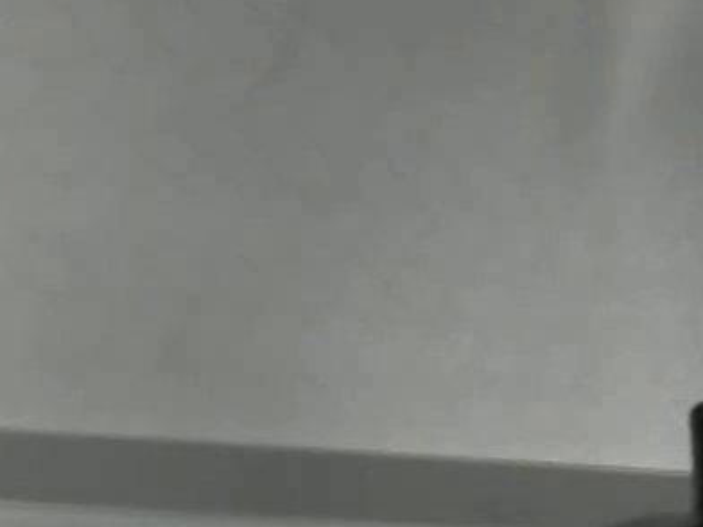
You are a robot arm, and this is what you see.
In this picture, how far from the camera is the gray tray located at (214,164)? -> approx. 258 mm
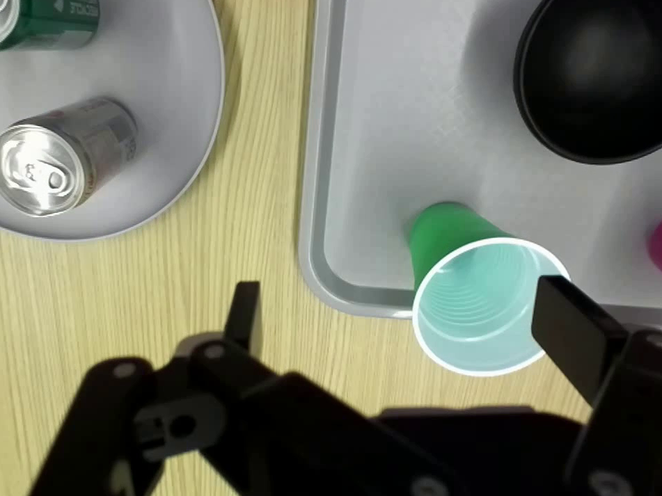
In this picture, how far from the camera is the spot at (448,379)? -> approx. 469 mm
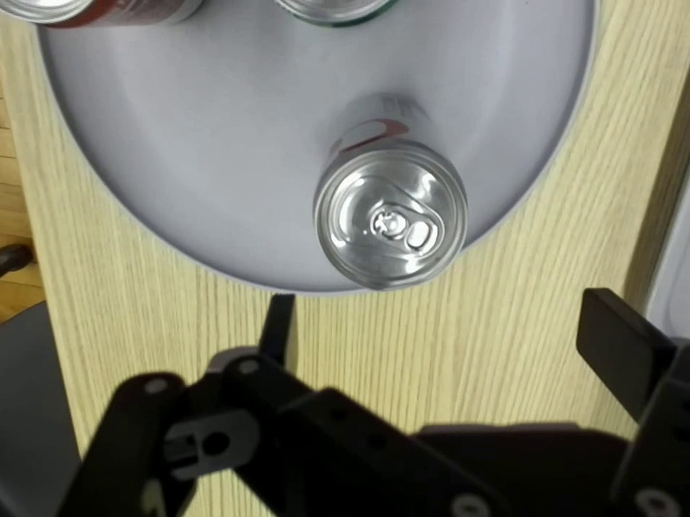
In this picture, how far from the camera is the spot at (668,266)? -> approx. 284 mm
